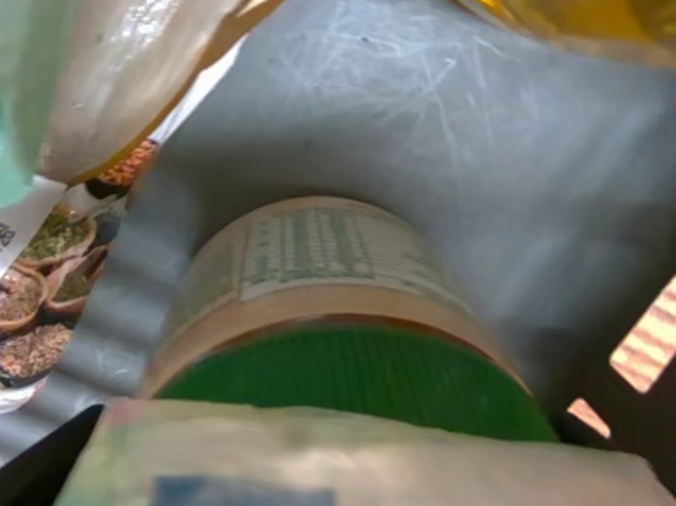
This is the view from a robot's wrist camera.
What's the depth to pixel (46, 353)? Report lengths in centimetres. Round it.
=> 12
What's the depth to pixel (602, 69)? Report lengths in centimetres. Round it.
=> 13
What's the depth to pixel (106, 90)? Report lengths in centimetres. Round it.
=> 8
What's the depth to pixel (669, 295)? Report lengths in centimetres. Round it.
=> 13
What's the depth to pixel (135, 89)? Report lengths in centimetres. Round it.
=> 8
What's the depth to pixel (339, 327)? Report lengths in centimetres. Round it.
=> 8
